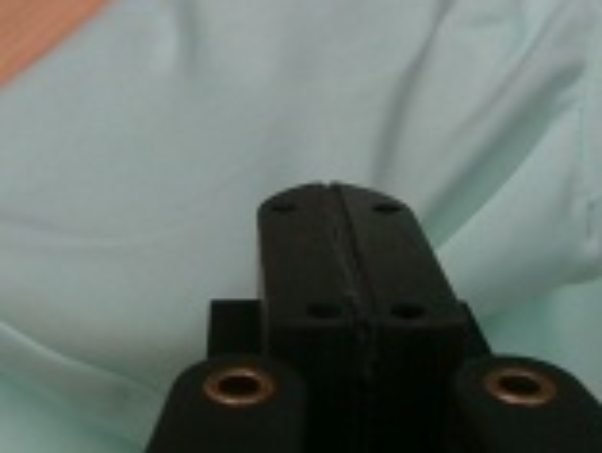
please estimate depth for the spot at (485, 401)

7.6 centimeters

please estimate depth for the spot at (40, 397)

16.7 centimeters

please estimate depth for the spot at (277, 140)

19.3 centimeters

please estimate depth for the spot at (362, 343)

8.5 centimeters

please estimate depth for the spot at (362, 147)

18.8 centimeters

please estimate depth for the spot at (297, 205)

12.1 centimeters

